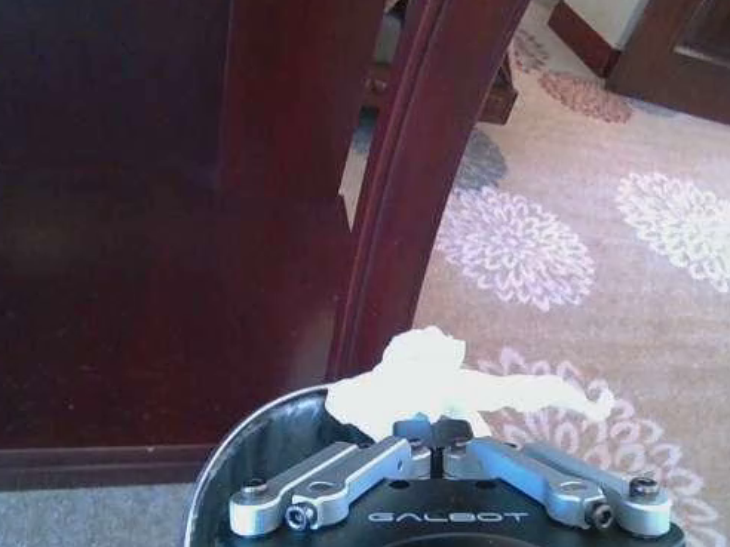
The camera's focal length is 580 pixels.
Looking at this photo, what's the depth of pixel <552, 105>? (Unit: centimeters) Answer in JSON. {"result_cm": 152}
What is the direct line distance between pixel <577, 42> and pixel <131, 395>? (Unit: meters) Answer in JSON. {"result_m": 1.85}
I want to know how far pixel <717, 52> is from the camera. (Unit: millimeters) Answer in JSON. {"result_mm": 1638}
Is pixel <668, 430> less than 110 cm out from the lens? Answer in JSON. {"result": true}
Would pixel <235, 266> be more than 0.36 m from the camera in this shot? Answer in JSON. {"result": true}
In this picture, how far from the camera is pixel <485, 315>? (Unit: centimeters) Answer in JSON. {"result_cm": 88}
